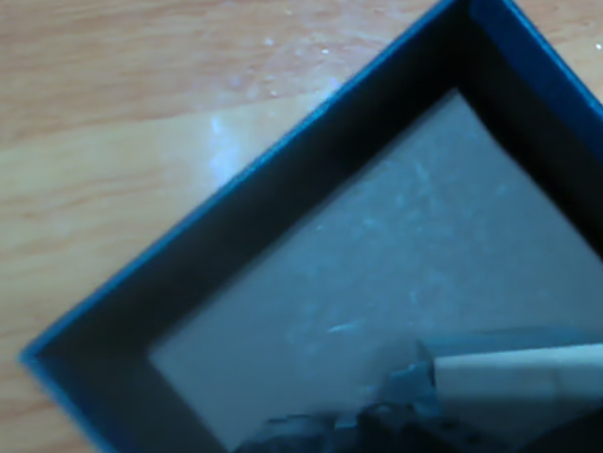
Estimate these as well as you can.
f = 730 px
The camera sees the spot at pixel 565,335 at a depth of 239 millimeters.
From where the picture was taken, the spot at pixel 451,325 is about 244 millimeters away.
Measured from the camera, the spot at pixel 477,151 is 244 millimeters away.
Measured in 3D, the distance from the spot at pixel 565,335 to the spot at pixel 395,253 is 64 millimeters.
The distance of the spot at pixel 240,47 from the spot at pixel 451,325 is about 121 millimeters.
